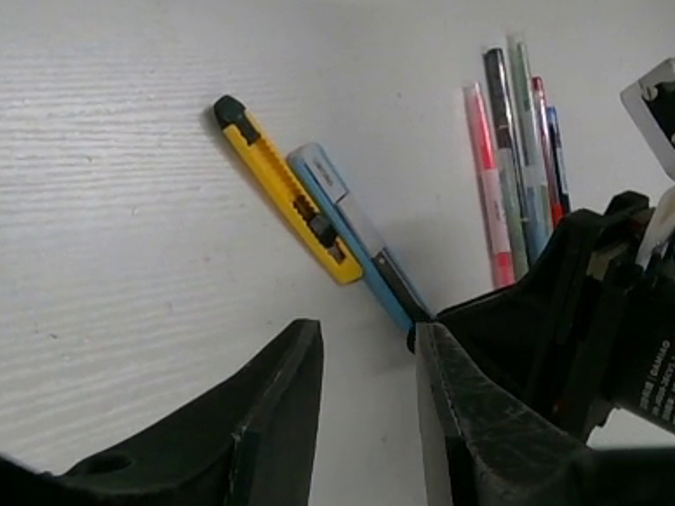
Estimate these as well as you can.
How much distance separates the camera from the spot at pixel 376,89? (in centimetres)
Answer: 35.6 centimetres
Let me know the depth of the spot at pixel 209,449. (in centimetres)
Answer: 8.1 centimetres
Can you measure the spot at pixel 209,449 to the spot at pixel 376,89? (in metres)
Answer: 0.298 metres
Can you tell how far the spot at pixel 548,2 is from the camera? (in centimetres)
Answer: 45.9 centimetres
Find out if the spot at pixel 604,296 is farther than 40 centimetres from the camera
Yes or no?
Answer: No
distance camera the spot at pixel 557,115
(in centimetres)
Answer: 44.6 centimetres
